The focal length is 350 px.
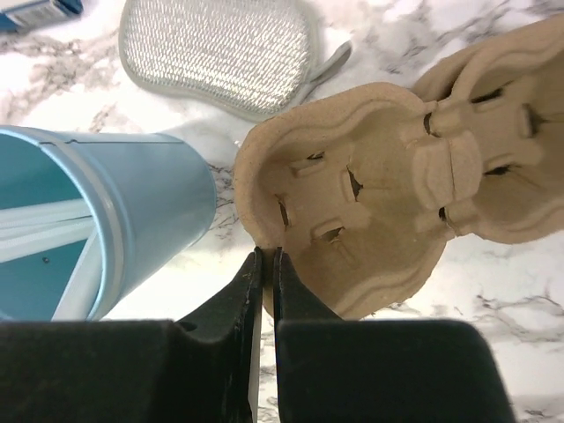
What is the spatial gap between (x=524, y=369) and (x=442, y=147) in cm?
25.2

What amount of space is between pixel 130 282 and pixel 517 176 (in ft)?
0.755

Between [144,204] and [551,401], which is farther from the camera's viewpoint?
[551,401]

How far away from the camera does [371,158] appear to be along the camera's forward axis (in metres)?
0.195

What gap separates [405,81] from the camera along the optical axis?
26.2cm

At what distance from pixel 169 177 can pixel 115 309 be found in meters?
0.185

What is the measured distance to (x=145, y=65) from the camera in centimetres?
26.6

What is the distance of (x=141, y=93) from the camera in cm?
28.7

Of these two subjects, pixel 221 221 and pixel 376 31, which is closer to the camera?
pixel 376 31

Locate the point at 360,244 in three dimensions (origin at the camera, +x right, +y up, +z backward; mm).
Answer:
(44, -18, -198)

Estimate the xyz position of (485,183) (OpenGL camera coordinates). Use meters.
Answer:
(0.126, 0.019, -0.215)

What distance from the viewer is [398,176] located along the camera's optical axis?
0.184 m

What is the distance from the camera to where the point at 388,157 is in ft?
0.611

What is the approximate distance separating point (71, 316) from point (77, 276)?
2.1 centimetres

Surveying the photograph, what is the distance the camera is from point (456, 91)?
168 mm

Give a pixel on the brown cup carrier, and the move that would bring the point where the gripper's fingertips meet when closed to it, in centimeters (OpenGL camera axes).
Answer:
[370, 203], offset (5.7, 2.6, -5.8)

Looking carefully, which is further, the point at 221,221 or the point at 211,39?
the point at 221,221

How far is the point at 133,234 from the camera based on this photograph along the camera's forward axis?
0.166 meters

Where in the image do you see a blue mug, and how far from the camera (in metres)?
(133, 221), 0.167 metres
